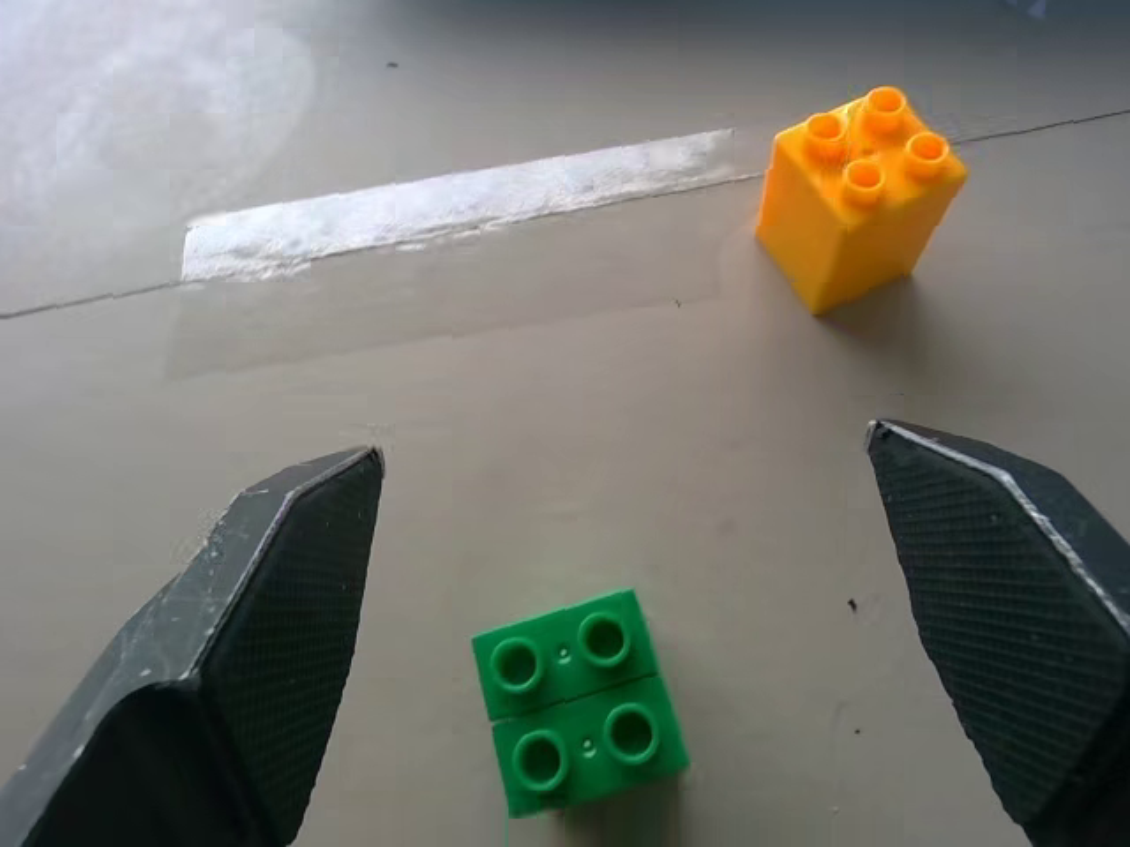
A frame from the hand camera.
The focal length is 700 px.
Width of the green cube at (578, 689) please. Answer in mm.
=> I'd say 32 mm.
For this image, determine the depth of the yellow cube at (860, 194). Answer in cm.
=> 15 cm, roughly.
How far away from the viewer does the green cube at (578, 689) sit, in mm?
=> It's about 124 mm away.
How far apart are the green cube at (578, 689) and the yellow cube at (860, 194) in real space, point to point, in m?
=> I get 0.12 m.
